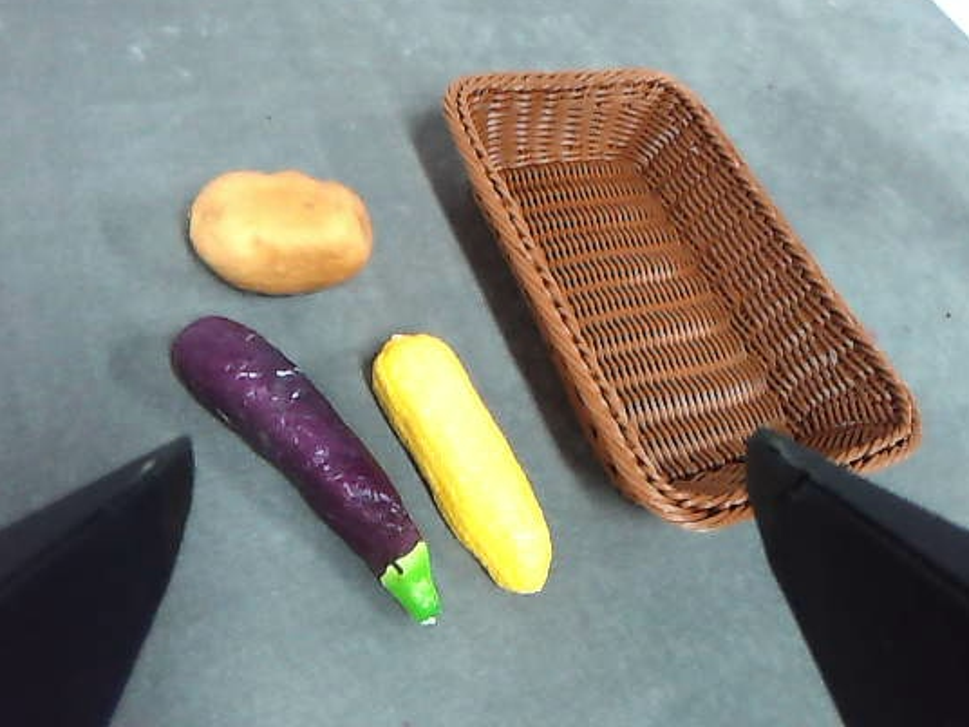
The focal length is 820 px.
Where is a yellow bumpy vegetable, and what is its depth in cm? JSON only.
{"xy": [436, 411], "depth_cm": 38.2}
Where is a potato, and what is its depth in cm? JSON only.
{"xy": [288, 230], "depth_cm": 40.0}
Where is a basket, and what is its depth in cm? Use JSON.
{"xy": [695, 324], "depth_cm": 50.6}
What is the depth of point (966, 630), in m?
0.084
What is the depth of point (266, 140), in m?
0.502
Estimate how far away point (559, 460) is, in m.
0.434
